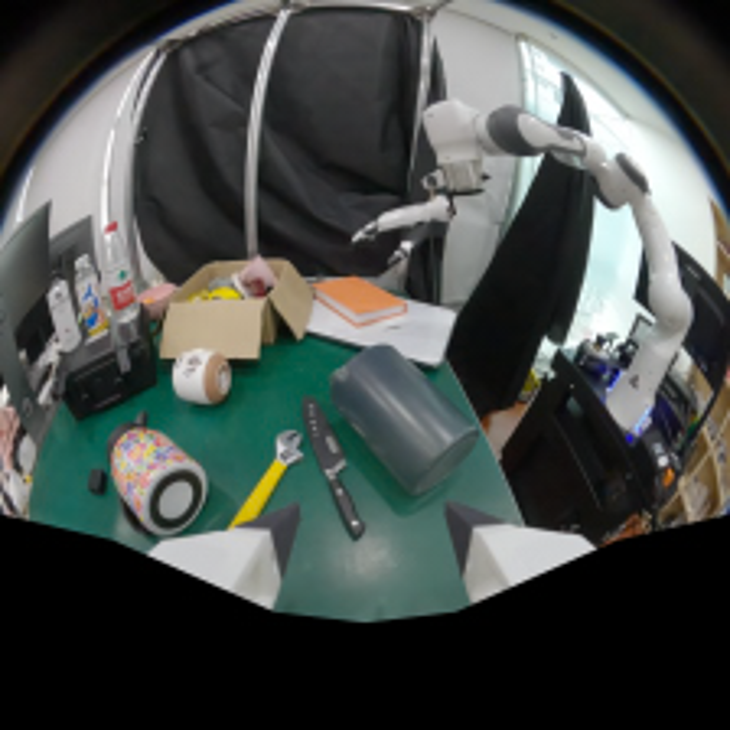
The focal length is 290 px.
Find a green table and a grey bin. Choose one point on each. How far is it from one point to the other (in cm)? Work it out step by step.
Green table: at (399, 578), depth ≈ 26.7 cm
Grey bin: at (405, 422), depth ≈ 32.5 cm
Difference across the image ≈ 18.7 cm
Depth difference = 32.5 - 26.7 = 5.8 cm
Distance = √(difference across the image² + depth difference²) = √(18.7² + 5.8²) = 19.6 cm
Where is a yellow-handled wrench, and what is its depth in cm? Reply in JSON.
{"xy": [268, 480], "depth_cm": 35.2}
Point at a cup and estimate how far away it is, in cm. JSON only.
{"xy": [158, 480], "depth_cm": 23.1}
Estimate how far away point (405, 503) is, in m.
0.353
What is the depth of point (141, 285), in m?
0.780
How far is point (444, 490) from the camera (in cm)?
37.0
